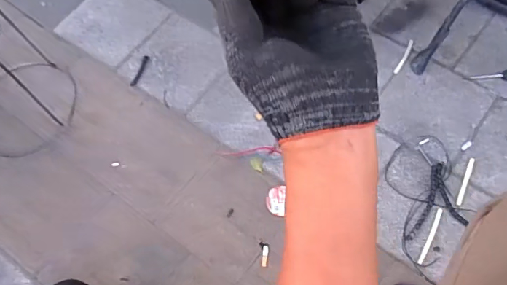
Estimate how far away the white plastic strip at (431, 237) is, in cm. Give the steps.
Opposite edges: (442, 208), (419, 266)
Physical span ≈ 14.0 cm
Span in the image = √((442 − 419)² + (266 − 208)²) = 62 px
Focal length ≈ 440 px
Distance = focal length × physical span ÷ span in the image = 440 × 14.0 ÷ 62 = 99.4 cm
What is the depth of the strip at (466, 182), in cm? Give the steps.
Opposite edges: (473, 157), (457, 207)
Physical span ≈ 12.1 cm
Span in the image = √((473 − 457)² + (207 − 157)²) = 52 px
Distance = focal length × physical span ÷ span in the image = 440 × 12.1 ÷ 52 = 102.4 cm
